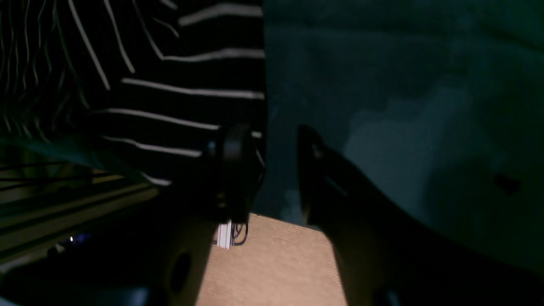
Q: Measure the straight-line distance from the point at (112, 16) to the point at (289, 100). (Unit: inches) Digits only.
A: 8.3
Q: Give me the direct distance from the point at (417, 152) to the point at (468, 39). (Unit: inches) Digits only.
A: 3.5
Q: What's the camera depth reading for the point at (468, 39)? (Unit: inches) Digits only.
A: 6.7
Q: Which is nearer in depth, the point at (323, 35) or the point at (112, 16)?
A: point at (323, 35)
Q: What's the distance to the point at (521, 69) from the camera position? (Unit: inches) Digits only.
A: 6.4
